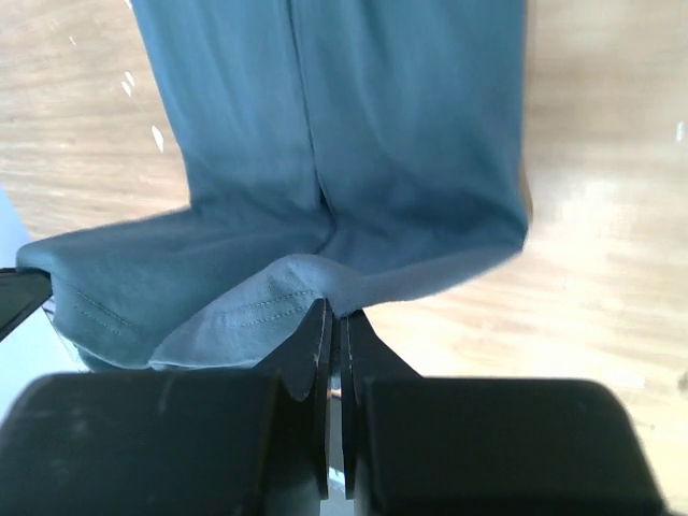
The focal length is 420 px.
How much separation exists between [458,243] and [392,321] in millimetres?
93

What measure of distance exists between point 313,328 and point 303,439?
2.26 inches

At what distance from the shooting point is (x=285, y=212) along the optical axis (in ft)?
0.907

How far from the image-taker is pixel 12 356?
24.92 inches

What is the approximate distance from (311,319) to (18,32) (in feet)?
1.331

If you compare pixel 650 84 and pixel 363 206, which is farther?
pixel 363 206

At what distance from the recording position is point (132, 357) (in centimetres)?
21.3

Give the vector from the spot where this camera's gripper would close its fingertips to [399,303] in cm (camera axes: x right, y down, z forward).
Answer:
(3.8, 1.3, 12.9)

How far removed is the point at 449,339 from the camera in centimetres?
27.1

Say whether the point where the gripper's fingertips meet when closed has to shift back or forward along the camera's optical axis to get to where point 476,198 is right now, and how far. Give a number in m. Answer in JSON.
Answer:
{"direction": "forward", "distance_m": 0.057}

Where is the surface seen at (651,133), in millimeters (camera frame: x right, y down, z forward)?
(122, -49, 165)

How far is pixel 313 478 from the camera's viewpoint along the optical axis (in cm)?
6.9

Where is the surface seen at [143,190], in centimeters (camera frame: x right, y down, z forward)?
(-17.8, -5.9, 36.8)

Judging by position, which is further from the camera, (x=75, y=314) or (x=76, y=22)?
(x=76, y=22)

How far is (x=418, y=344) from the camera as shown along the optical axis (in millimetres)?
287

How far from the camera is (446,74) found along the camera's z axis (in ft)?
0.618

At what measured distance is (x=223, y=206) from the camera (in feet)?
0.992

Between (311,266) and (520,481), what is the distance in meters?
0.130

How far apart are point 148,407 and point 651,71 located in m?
0.197

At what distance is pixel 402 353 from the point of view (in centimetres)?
30.0

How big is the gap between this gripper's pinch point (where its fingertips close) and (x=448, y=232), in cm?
9.7

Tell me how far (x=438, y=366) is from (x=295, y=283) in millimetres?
164

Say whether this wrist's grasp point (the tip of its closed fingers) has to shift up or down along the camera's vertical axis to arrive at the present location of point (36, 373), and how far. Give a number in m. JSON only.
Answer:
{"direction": "down", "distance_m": 0.167}

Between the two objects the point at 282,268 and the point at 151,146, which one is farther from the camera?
the point at 151,146

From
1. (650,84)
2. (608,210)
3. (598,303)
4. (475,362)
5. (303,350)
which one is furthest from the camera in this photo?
(475,362)

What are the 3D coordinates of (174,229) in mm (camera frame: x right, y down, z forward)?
(-108, -18, 265)

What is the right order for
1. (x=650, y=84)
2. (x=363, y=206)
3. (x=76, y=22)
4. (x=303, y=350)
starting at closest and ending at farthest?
(x=303, y=350), (x=650, y=84), (x=363, y=206), (x=76, y=22)
